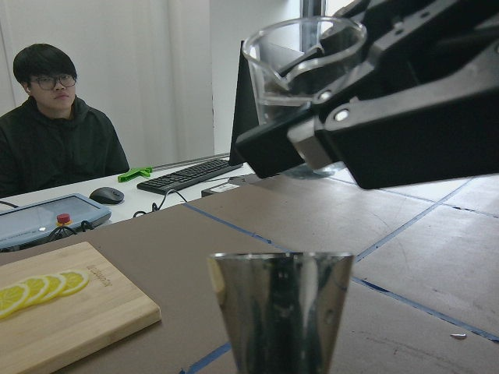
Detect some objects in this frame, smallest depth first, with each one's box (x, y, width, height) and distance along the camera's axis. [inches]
metal cup: [208, 252, 146, 122]; 5.1 in
wooden cutting board: [0, 242, 161, 132]; 14.6 in
yellow lemon slice: [0, 283, 30, 36]; 16.6 in
yellow lemon slice: [19, 276, 30, 31]; 17.4 in
yellow lemon slice: [37, 273, 30, 30]; 17.9 in
yellow lemon slice: [59, 270, 30, 26]; 18.5 in
light blue control tablet: [0, 193, 111, 59]; 34.5 in
black computer monitor: [229, 41, 30, 124]; 37.8 in
black computer mouse: [89, 187, 35, 18]; 43.3 in
black keyboard: [137, 159, 105, 36]; 50.3 in
green plastic clip: [118, 167, 35, 15]; 53.7 in

